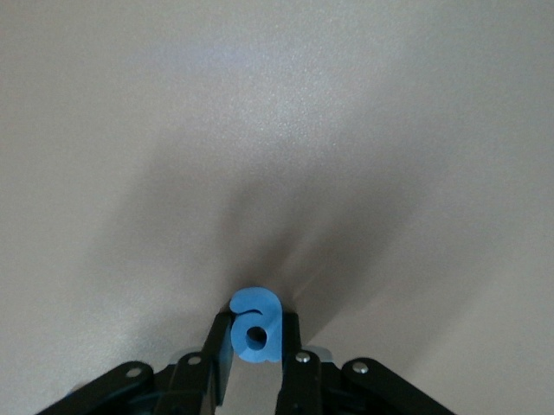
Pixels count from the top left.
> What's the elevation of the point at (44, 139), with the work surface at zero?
Its height is 0.0in.
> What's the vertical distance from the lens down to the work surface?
It's 5.9in up.
